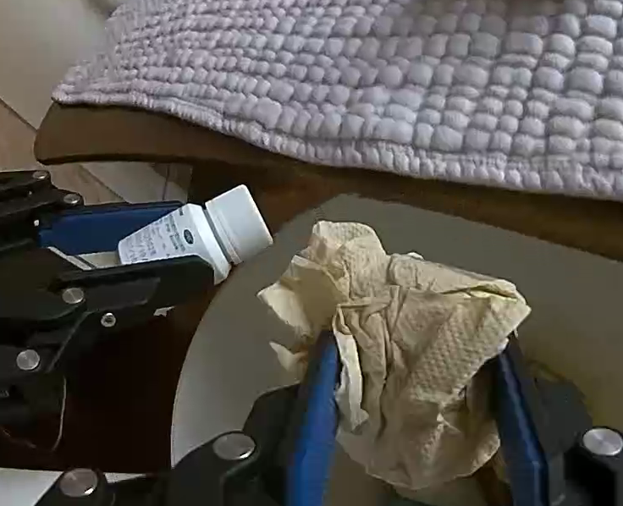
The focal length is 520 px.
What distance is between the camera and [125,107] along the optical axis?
305 mm

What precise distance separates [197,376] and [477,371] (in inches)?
8.30

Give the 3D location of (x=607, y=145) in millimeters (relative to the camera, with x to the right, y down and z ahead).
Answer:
(83, -31, 129)

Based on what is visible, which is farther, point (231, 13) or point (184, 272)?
point (231, 13)

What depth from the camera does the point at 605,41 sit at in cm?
14.3

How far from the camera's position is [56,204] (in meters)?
0.174

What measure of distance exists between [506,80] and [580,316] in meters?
0.105

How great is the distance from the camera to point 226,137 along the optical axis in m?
0.231

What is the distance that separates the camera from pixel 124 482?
7.9cm

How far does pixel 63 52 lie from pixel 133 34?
4.117ft

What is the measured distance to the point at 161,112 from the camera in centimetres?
27.3

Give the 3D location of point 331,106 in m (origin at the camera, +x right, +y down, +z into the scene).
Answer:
(0.007, -0.056, 0.195)

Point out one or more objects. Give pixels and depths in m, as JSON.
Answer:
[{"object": "crumpled tan paper towel", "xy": [410, 332], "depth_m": 0.109}]

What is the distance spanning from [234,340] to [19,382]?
17.9cm

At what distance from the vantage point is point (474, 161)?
152 mm

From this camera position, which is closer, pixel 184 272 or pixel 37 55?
pixel 184 272

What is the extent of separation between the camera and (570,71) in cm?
14.6

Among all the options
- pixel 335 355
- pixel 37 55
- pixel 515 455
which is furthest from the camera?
pixel 37 55
